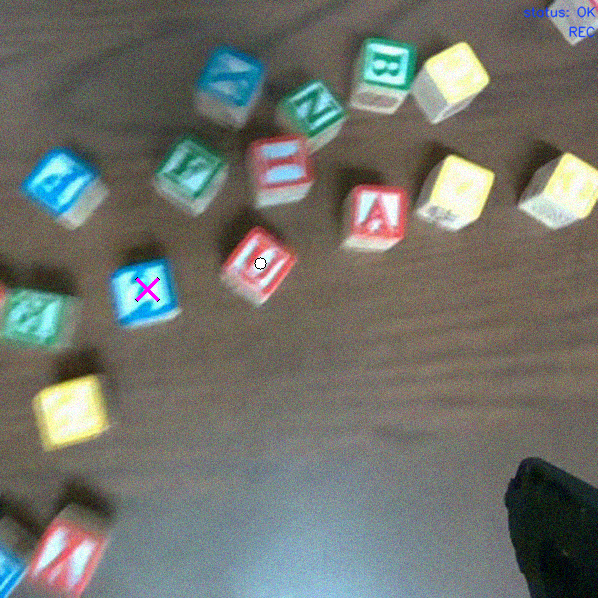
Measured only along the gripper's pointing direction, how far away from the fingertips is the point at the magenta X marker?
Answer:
approximately 19.5 centimetres
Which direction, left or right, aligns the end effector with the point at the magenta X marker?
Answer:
left
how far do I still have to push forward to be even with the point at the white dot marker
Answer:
approximately 20.6 centimetres
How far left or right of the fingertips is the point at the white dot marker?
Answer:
right by 0.7 centimetres
